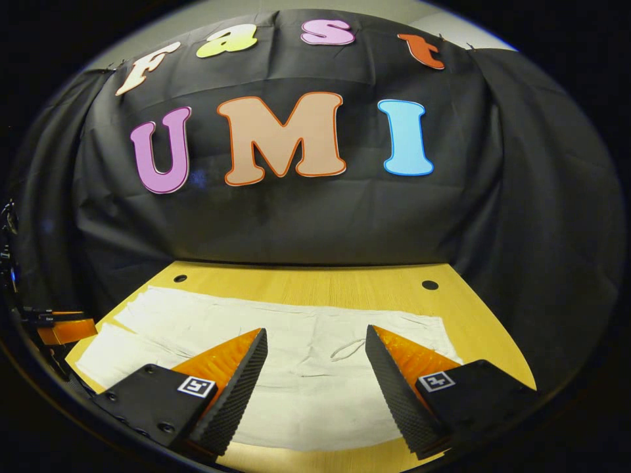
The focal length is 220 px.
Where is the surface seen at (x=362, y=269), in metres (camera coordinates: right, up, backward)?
(0.157, -0.125, -0.682)

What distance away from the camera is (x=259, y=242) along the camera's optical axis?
652 millimetres

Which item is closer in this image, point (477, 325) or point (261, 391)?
point (261, 391)

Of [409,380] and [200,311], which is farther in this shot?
[200,311]

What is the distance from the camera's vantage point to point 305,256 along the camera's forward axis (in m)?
0.67

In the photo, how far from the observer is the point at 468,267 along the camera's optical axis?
2.175ft

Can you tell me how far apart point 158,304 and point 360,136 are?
0.82m

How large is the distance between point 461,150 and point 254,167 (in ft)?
2.17

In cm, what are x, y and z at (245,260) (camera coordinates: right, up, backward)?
(-23.9, -9.2, -68.6)

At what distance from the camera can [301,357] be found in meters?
0.35

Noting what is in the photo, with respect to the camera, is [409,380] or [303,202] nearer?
[409,380]

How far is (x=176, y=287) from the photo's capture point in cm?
56.4

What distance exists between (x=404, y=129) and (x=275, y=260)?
63.0 cm

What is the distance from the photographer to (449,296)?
50.1cm

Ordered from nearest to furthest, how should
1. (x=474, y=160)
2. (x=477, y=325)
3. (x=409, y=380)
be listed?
(x=409, y=380)
(x=477, y=325)
(x=474, y=160)

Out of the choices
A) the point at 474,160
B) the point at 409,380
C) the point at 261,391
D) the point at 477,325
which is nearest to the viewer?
the point at 409,380

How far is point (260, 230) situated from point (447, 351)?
62.5cm

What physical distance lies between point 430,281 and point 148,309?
877 millimetres

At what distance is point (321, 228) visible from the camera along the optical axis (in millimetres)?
631

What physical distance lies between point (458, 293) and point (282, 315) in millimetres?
512

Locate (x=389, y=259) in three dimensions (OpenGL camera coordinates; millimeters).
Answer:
(248, -85, -671)

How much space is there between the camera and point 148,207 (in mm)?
552

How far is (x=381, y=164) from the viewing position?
0.56 meters
